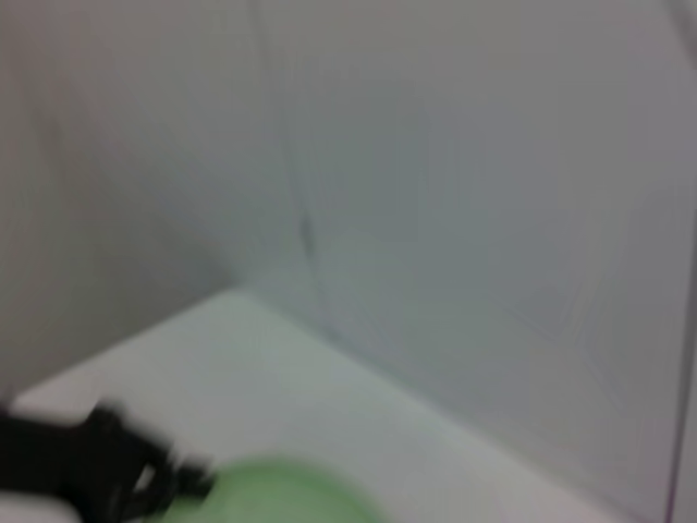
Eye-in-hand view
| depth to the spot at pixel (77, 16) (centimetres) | 88.4 |
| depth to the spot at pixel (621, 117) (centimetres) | 36.5 |
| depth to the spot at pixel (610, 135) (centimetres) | 37.5 |
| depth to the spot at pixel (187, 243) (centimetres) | 97.9 |
